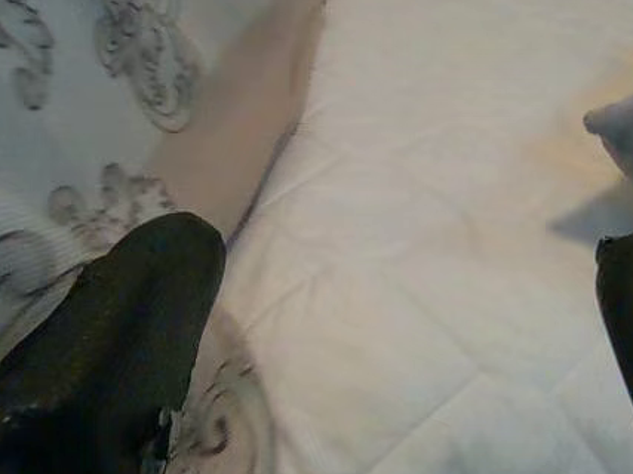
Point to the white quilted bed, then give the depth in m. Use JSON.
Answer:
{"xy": [476, 233], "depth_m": 0.397}

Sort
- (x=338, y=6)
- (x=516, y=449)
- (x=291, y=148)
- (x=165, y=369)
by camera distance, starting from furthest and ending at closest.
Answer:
(x=338, y=6), (x=291, y=148), (x=516, y=449), (x=165, y=369)

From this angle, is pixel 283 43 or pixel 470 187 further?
pixel 283 43

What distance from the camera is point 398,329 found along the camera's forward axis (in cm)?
34.8

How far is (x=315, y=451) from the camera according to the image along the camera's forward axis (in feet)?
1.03

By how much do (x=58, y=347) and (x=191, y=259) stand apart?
27 mm

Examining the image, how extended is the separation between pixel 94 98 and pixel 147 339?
256mm

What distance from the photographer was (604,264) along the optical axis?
0.10 meters

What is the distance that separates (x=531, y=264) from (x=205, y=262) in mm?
316

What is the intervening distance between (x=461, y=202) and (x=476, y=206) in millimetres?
11

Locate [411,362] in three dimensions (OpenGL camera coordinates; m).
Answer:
(0.053, -0.069, -0.335)

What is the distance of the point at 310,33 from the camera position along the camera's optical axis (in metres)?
0.69

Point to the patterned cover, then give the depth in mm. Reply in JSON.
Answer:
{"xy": [46, 27], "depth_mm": 273}

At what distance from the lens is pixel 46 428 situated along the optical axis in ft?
0.20

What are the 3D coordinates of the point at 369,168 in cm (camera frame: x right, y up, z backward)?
(4.2, 5.4, -46.8)

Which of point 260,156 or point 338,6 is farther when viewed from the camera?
point 338,6

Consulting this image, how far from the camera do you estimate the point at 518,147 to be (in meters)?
0.47

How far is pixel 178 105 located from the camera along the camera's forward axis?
0.39 m

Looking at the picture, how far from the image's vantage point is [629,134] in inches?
12.40
